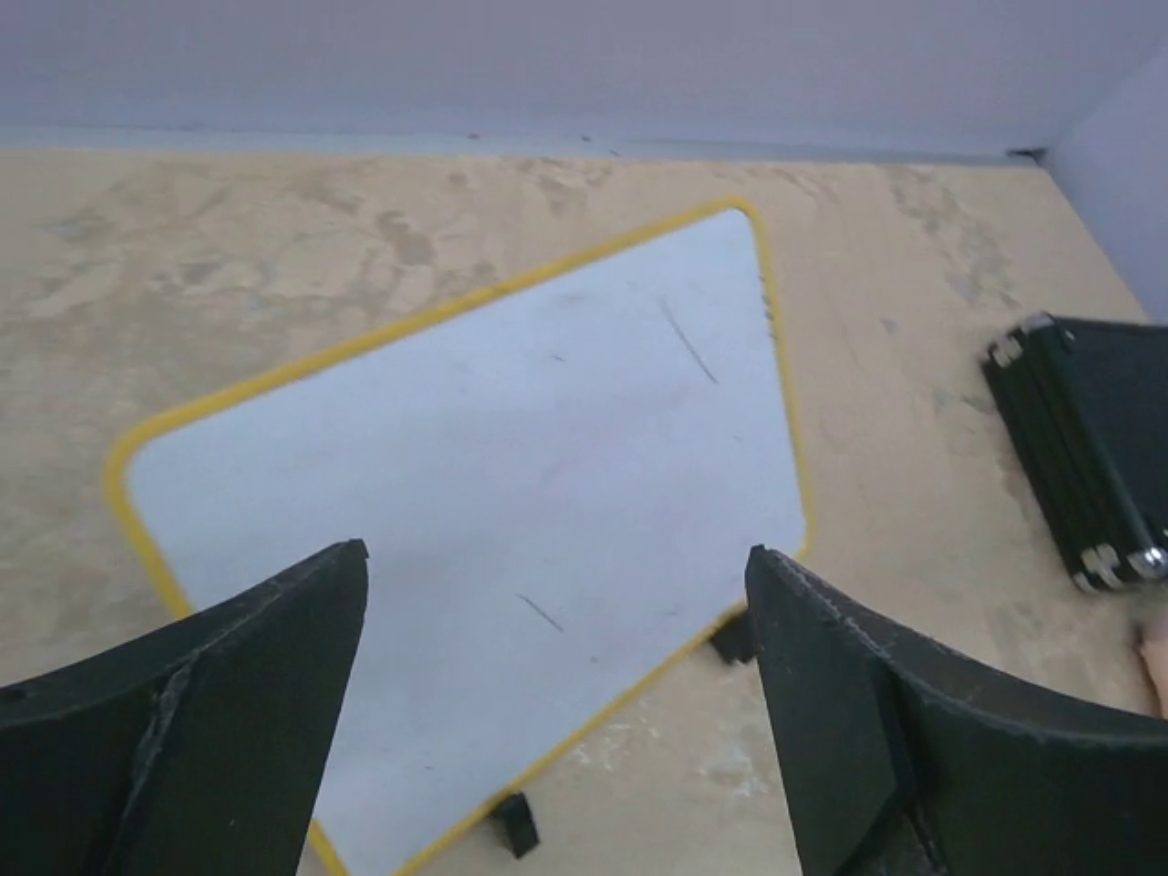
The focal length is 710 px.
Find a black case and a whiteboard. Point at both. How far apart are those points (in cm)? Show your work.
Black case: at (1077, 384), depth ≈ 51.2 cm
Whiteboard: at (553, 455), depth ≈ 30.2 cm
Gap across the image ≈ 37.2 cm
Depth gap = 51.2 - 30.2 = 21.0 cm
Distance = √(gap across the image² + depth gap²) = √(37.2² + 21.0²) = 42.7 cm
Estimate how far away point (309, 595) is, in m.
0.12
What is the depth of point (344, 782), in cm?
26.9
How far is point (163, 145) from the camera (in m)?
0.44
